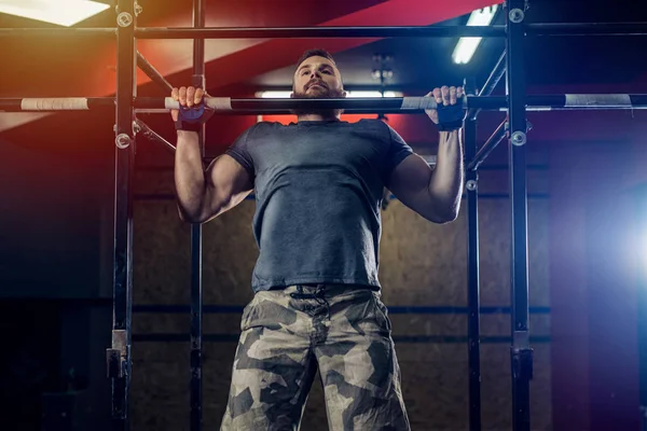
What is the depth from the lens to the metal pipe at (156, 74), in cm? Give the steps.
Edges: (136, 56), (170, 92)
Real size parallel to the image plane ≈ 17.2 cm
Apparent size = √((170 − 136)² + (92 − 56)²) = 50 px
Focal length ≈ 600 px
Distance = focal length × real size / apparent size = 600 × 17.2 / 50 = 206.4 cm
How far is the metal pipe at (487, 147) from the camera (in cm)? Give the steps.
Edges: (508, 122), (469, 169)
Real size parallel to the image plane ≈ 23.7 cm
Apparent size = √((508 − 469)² + (169 − 122)²) = 61 px
Distance = focal length × real size / apparent size = 600 × 23.7 / 61 = 233.1 cm
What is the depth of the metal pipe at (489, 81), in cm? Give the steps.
Edges: (506, 57), (470, 118)
Real size parallel to the image plane ≈ 29.1 cm
Apparent size = √((506 − 470)² + (118 − 57)²) = 71 px
Distance = focal length × real size / apparent size = 600 × 29.1 / 71 = 245.9 cm
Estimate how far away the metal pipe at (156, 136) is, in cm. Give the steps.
Edges: (133, 126), (175, 148)
Real size parallel to the image plane ≈ 17.3 cm
Apparent size = √((175 − 133)² + (148 − 126)²) = 47 px
Distance = focal length × real size / apparent size = 600 × 17.3 / 47 = 220.9 cm
